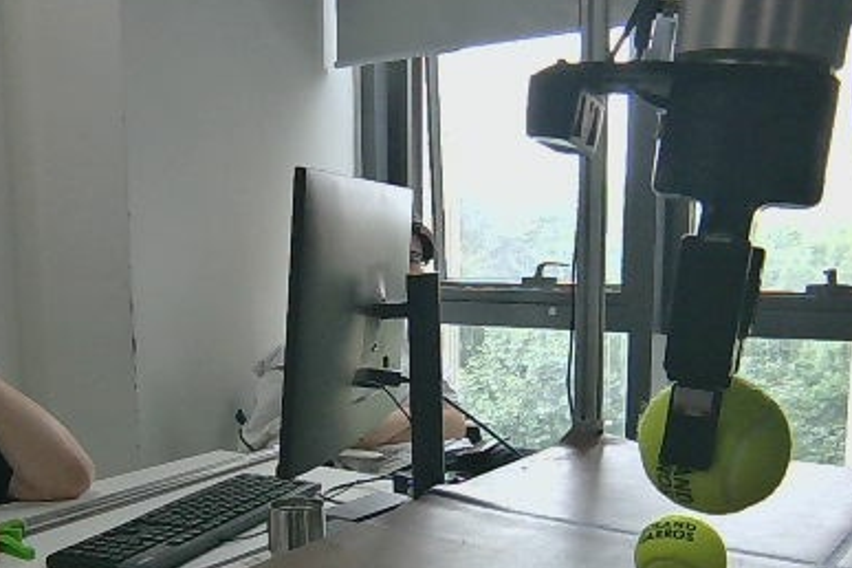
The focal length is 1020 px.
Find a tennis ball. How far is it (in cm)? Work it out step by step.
Pixel: (679, 555)
Edges: (635, 559), (725, 559)
Apparent size = 725 − 635 = 90 px
Actual size ≈ 6.4 cm
Depth = focal length × actual size ÷ apparent size = 1020 × 6.4 ÷ 90 = 72.5 cm
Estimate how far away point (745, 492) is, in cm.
48.6
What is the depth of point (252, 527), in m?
1.342
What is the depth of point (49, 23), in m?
2.357
